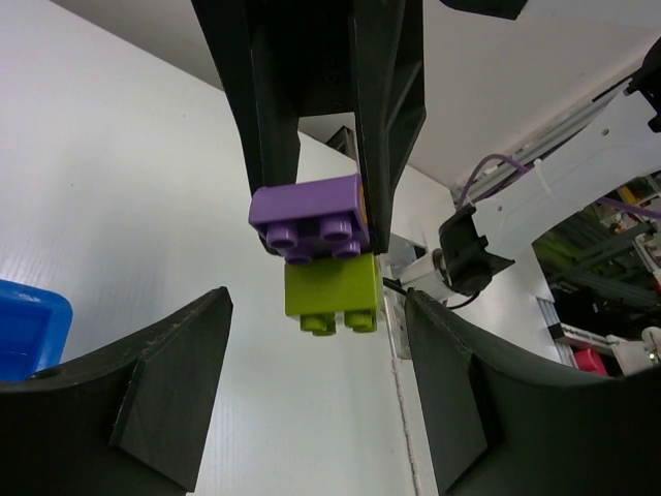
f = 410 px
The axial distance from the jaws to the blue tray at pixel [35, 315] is 3.7 centimeters.
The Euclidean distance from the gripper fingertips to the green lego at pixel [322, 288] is 2.4 centimeters.
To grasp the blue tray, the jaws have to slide left.
